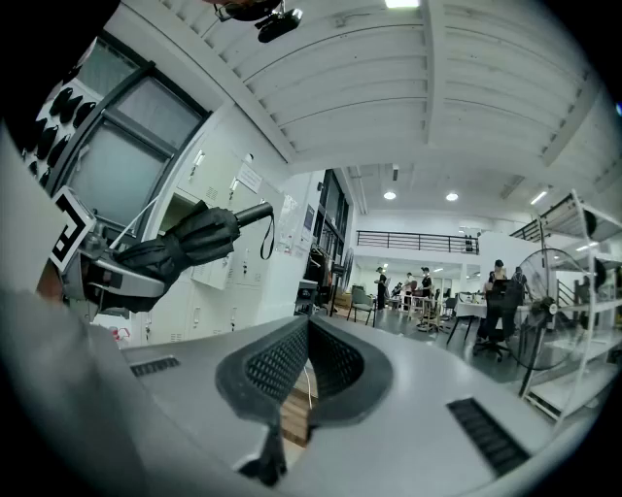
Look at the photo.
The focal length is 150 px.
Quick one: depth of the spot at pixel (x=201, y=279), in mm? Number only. 692
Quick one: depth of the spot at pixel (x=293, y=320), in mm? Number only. 98
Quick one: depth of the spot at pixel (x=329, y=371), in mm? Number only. 74
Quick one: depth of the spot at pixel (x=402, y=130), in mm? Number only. 1270
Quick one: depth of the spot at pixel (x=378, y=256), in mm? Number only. 5796
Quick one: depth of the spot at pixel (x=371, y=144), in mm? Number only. 1546
